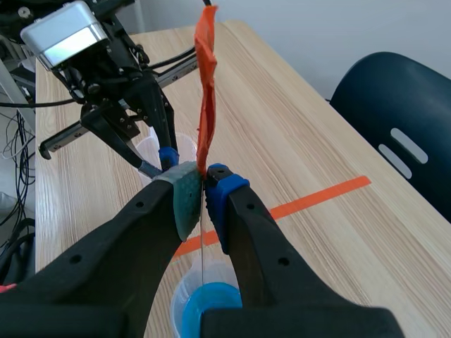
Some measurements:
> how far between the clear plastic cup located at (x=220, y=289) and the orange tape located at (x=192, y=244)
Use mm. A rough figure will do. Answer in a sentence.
The real-world distance between the clear plastic cup located at (x=220, y=289) and the orange tape located at (x=192, y=244) is approximately 96mm.
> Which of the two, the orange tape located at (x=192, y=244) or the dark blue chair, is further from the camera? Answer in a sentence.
Comparing how far the orange tape located at (x=192, y=244) and the dark blue chair are from the camera, the farther is the dark blue chair.
